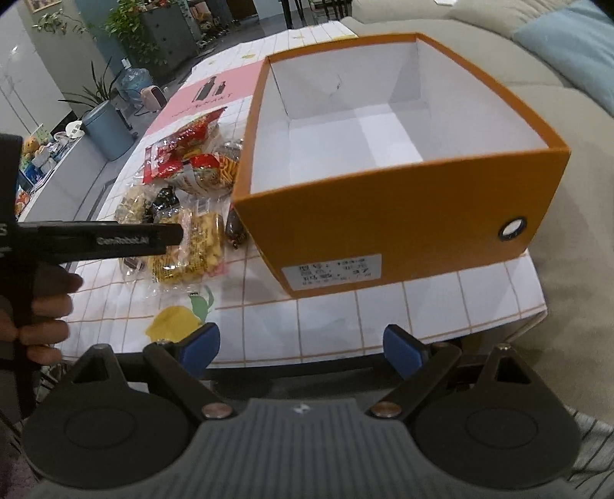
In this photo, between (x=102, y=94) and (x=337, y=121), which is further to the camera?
(x=102, y=94)

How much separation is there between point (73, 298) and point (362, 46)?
548 mm

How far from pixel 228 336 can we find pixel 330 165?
8.62 inches

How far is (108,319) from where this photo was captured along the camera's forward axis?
0.940 ft

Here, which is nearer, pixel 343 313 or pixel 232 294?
pixel 343 313

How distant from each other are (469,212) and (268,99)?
23.8cm

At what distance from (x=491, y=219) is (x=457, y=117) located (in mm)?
175

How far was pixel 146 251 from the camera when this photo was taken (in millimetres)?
172

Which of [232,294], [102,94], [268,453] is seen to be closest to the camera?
[268,453]

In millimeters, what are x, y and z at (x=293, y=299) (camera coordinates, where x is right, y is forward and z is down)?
(-9, 245, 34)

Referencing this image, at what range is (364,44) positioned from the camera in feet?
0.984

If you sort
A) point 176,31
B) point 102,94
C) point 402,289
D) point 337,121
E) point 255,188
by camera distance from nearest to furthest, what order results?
point 255,188 < point 402,289 < point 337,121 < point 102,94 < point 176,31

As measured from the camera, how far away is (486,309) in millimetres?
195

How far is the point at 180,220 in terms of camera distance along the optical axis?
292 millimetres

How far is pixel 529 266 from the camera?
0.656ft

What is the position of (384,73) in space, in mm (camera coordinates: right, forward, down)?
(113, 335, -262)

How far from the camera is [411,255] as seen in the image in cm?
19.5

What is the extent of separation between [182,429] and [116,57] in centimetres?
326.0

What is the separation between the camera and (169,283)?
10.95 inches

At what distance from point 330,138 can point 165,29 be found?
11.540 feet

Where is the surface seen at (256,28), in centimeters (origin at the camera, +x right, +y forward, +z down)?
(-71.9, 330.9, -351.9)

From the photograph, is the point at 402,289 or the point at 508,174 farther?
the point at 402,289

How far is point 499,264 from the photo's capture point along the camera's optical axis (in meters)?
0.210
